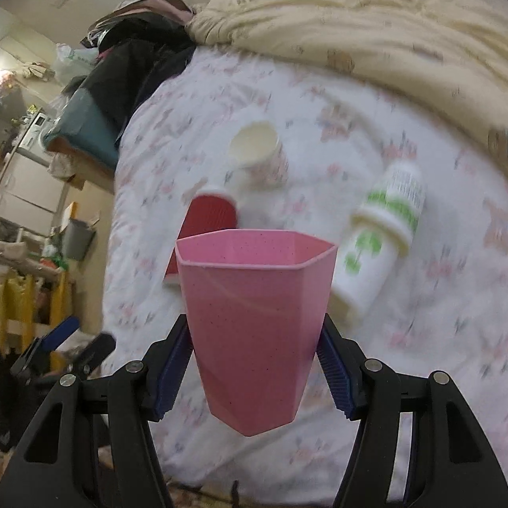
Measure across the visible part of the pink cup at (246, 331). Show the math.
Physical size: about 5.3 cm
Opposite edges: (192, 340), (323, 319)
Apparent size = sqrt((323 - 192)^2 + (340 - 319)^2) = 133 px
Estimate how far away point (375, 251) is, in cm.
19.6
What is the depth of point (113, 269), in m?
0.388
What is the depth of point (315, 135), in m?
0.321
